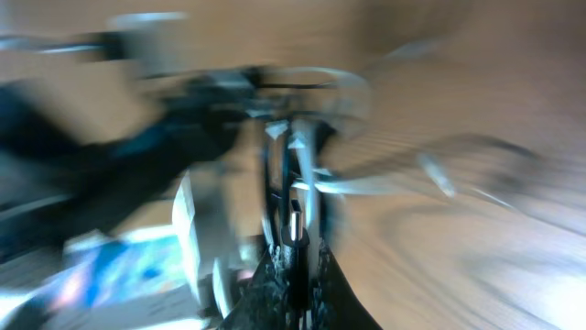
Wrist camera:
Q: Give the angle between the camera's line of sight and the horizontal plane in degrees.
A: 24
